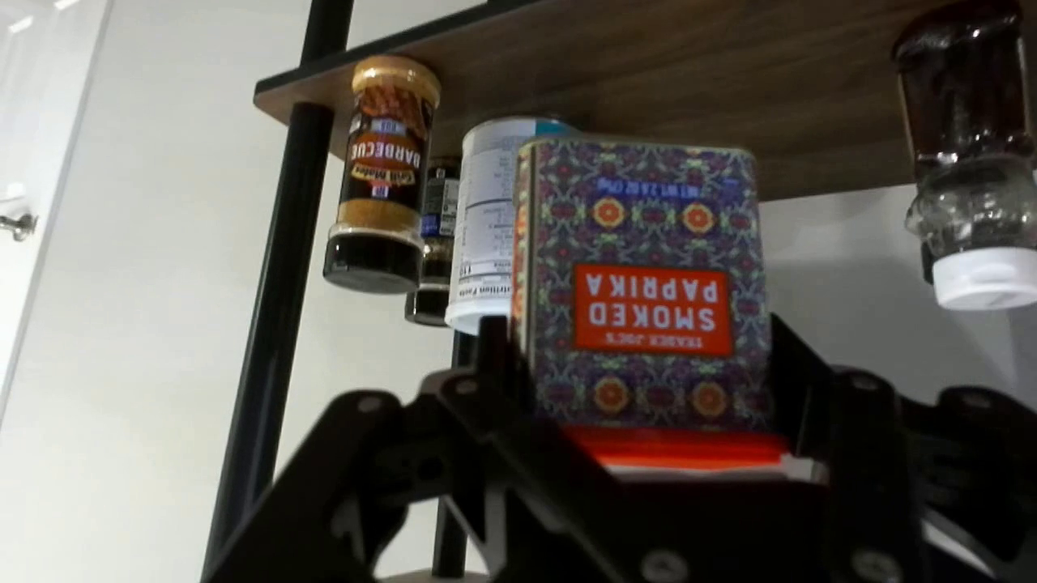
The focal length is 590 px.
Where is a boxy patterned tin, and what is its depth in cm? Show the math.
Location: (642, 322)
Edges: (639, 426), (649, 143)
Size in pixels = √((649 - 639)² + (426 - 143)²) = 283 px
Actual size ≈ 6.7 cm
Distance from the camera = focal length × actual size / size in pixels = 590 × 6.7 / 283 = 14.0 cm
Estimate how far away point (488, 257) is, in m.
0.389
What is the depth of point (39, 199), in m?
1.299
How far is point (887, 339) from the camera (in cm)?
54.5
